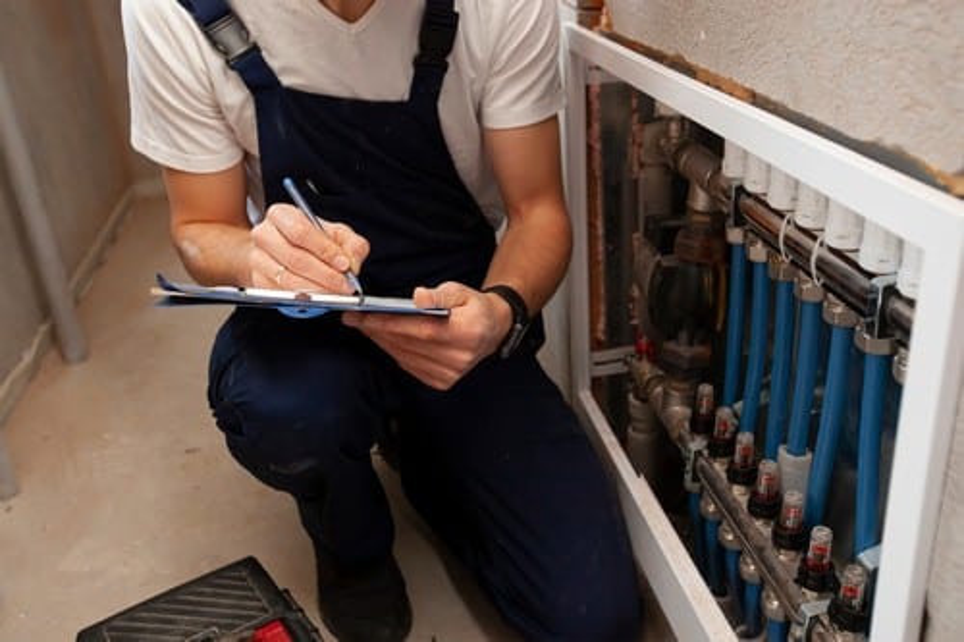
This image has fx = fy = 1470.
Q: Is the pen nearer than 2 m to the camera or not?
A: yes
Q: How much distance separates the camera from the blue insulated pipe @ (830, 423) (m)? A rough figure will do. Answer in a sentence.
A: The estimated depth of the blue insulated pipe @ (830, 423) from the camera is 1.4 m.
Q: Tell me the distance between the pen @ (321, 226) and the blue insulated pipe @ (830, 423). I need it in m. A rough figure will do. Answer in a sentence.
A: The pen @ (321, 226) and the blue insulated pipe @ (830, 423) are 0.5 m apart.
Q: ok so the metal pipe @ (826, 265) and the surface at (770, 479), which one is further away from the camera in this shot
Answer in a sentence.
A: In terms of distance to the camera, between the metal pipe @ (826, 265) and the surface at (770, 479) the larger belongs to the surface at (770, 479).
